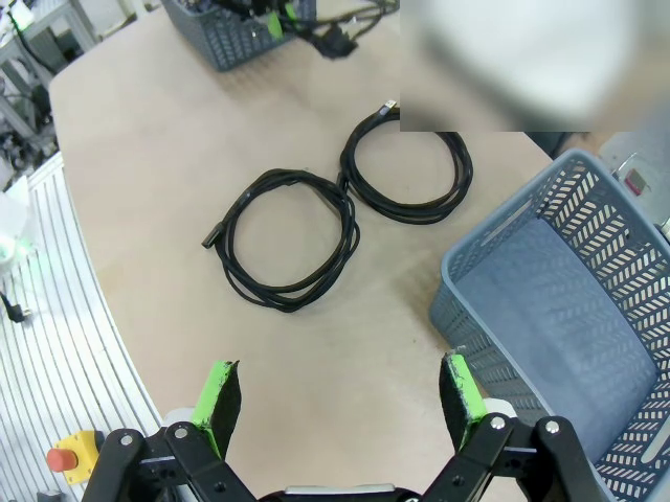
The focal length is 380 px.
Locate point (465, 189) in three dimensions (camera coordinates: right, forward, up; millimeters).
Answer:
(156, 432, 82)

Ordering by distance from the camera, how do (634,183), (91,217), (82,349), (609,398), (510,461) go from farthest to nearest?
(634,183), (82,349), (91,217), (609,398), (510,461)

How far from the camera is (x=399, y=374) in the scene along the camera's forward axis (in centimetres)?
37.3

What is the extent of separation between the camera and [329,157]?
0.477 meters

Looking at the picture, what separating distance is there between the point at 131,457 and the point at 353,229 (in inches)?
13.76

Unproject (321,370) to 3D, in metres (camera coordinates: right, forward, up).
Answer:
(-0.014, 0.379, -0.116)

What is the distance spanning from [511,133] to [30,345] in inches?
35.41

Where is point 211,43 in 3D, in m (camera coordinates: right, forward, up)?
(-0.188, 0.490, 0.327)

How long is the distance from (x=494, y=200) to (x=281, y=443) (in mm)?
377

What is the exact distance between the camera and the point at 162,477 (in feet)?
0.280

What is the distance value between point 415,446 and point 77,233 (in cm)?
68.1

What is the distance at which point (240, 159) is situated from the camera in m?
0.484

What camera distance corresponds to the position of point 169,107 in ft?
1.754

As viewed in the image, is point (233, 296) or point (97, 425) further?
point (97, 425)

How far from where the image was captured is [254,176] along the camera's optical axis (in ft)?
1.548

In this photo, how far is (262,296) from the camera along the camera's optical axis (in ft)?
1.322

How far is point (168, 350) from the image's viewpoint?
0.394 metres

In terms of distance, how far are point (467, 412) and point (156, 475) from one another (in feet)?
0.297

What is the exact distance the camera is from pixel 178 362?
0.388 metres

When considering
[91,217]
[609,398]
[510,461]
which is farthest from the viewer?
[91,217]

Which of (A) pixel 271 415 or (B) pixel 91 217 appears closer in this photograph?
(A) pixel 271 415

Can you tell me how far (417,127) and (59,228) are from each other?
2.290 ft

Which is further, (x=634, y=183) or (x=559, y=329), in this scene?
(x=634, y=183)
